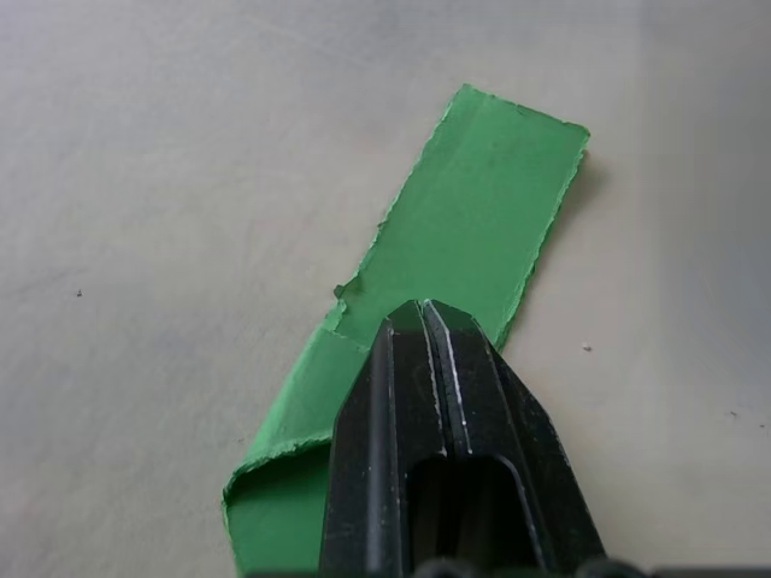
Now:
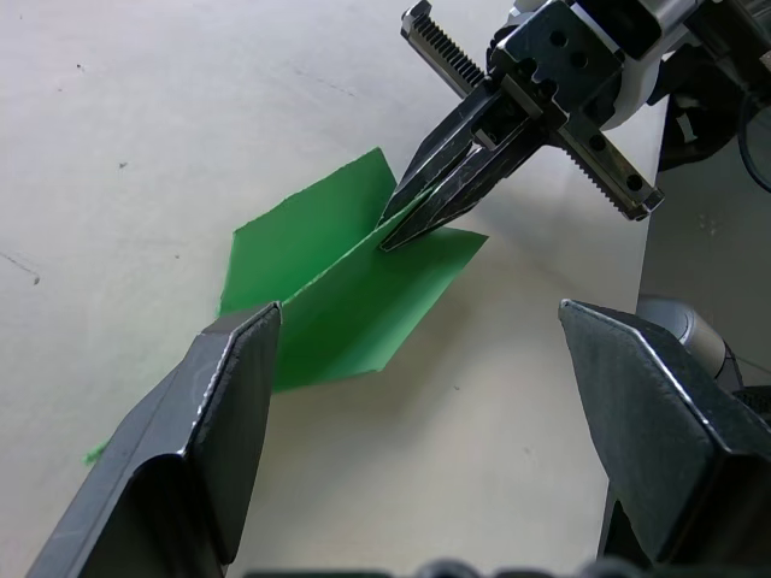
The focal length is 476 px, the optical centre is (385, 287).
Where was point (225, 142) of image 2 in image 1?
[103, 77]
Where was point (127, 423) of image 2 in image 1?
on the gripper
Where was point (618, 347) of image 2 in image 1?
on the gripper
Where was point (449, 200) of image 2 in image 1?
moved
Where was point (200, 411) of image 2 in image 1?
on the gripper
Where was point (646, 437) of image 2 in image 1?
on the gripper
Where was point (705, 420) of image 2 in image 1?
on the gripper
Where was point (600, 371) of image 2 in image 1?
on the gripper
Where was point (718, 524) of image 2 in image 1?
on the gripper
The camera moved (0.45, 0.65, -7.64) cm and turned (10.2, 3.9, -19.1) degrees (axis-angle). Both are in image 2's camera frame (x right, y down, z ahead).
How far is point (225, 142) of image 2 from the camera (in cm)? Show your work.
Same point in image 1: (103, 77)
Lens distortion: small
Corrected for the turn = (103, 77) rotated by (-10.2, -3.9, 19.1) degrees = (150, 84)
Shift in x = 150 - 225 = -75 px
Pixels from centre = 150 - 385 = -235 px
Depth = (focal length * move right - pixels from centre * move ahead) / shift = (476 * 0.45 - (-235) * (-7.64)) / (-75) = (214.2 - 1795.4) / (-75) = -1581.2 / (-75) = 21.1 cm
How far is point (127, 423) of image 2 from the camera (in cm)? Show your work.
Same point in image 1: it moves with the camera, so can't triangulate
Estimated depth ≈ 6.3 cm
